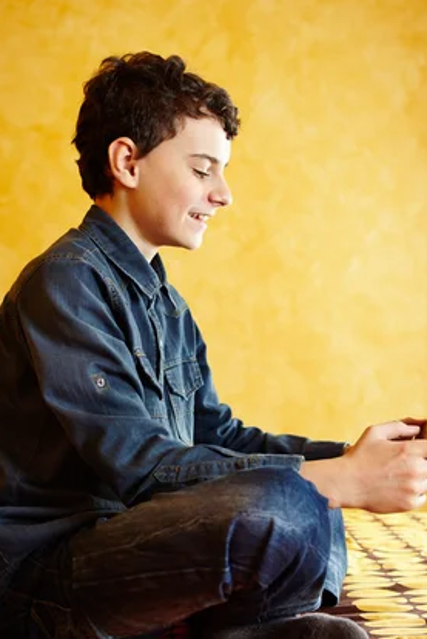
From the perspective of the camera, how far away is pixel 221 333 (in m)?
3.20

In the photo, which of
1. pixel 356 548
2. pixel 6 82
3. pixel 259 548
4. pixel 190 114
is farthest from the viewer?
pixel 6 82

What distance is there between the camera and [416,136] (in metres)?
3.30

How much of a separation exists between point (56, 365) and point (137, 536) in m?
0.23

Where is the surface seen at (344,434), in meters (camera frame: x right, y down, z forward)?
(0.40, 0.36, 3.24)

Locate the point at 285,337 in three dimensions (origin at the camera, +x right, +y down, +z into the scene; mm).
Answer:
(223, 57, 3236)

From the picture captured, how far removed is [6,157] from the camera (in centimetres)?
313

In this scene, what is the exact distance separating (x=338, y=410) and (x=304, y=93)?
0.98 m

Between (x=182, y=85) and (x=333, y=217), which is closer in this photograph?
(x=182, y=85)

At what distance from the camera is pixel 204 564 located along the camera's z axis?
1052mm

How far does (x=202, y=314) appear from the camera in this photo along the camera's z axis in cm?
319

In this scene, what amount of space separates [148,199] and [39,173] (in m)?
1.70

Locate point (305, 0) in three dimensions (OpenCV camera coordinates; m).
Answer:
(0.29, -0.98, 3.26)

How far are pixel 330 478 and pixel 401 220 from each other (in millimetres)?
2170

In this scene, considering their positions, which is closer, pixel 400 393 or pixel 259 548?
pixel 259 548

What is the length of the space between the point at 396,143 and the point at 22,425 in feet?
7.39

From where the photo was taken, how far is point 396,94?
329 cm

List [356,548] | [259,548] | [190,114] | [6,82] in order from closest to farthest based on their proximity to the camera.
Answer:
[259,548], [190,114], [356,548], [6,82]

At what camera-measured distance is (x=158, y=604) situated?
1.08 meters

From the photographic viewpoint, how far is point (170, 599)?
1076 millimetres

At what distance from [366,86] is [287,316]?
756 millimetres

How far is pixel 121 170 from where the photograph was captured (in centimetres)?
152

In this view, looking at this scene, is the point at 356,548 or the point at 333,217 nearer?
the point at 356,548
